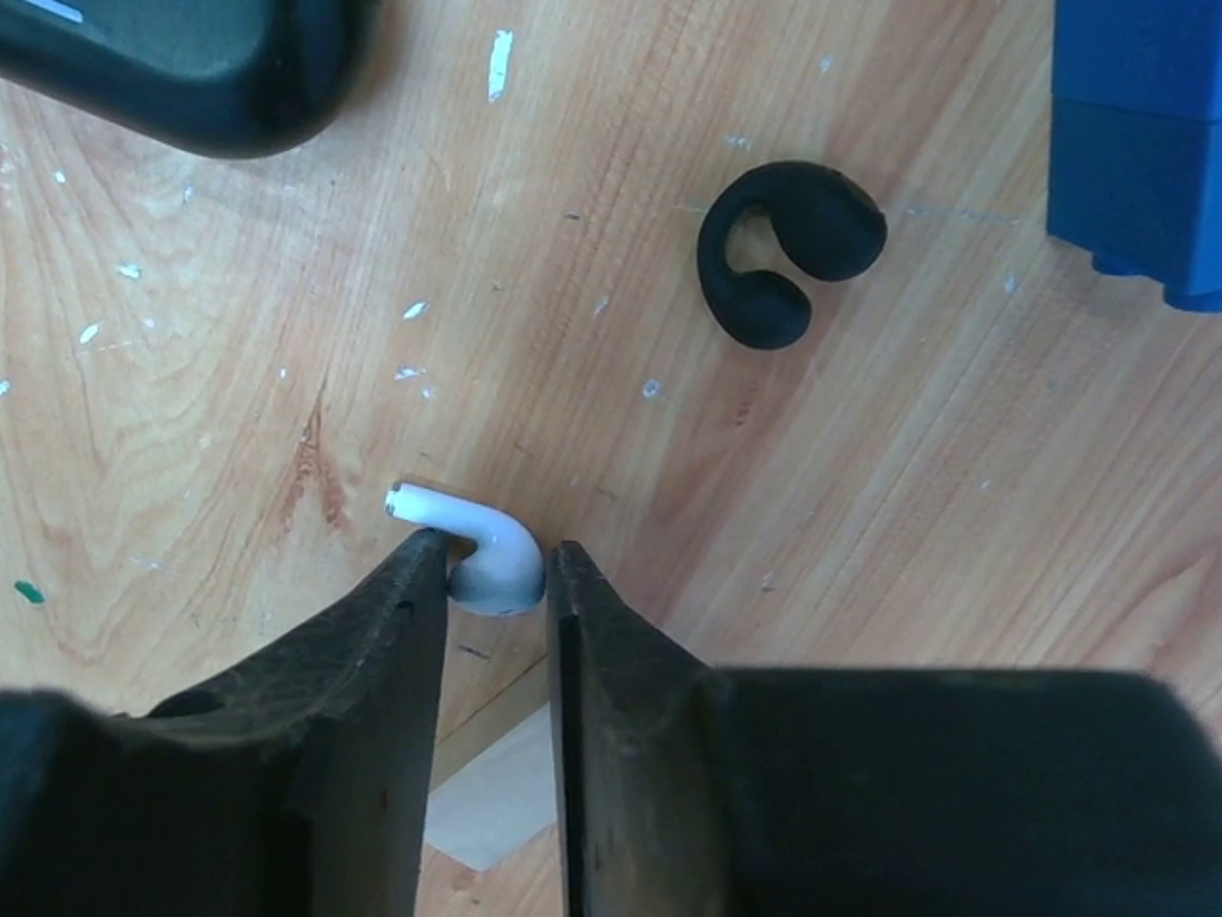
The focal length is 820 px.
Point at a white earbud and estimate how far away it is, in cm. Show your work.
Position in the image: (497, 581)
Endpoints: (436, 492), (524, 610)
Size in pixels = sqrt((524 - 436)^2 + (610 - 492)^2) = 147 px
Real size: about 2.8 cm
Depth = focal length * real size / size in pixels = 820 * 2.8 / 147 = 15.6 cm
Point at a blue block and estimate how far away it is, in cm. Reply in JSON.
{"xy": [1184, 58], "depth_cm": 8.7}
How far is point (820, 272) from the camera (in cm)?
11.4
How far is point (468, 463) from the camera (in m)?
0.14
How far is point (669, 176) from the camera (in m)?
0.12
